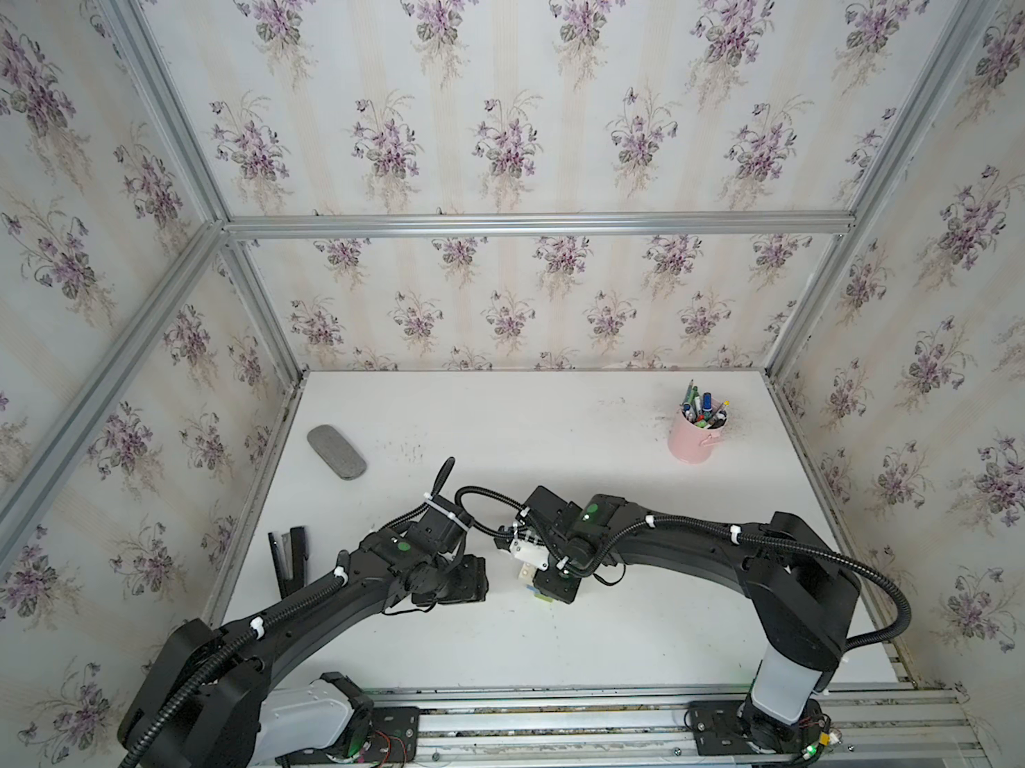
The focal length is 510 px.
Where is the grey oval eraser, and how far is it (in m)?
(325, 440), 1.050 m
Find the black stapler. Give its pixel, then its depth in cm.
(289, 549), 90.3 cm
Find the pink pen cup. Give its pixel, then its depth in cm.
(694, 431), 98.3 cm
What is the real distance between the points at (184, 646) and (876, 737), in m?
0.917
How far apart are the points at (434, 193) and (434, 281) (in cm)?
18.5
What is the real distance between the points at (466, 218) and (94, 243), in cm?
56.9
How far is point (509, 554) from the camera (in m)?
0.784
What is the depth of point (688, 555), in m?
0.528
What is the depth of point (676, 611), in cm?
86.6
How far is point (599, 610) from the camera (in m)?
0.861
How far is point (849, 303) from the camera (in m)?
1.020
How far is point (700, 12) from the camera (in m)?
0.756
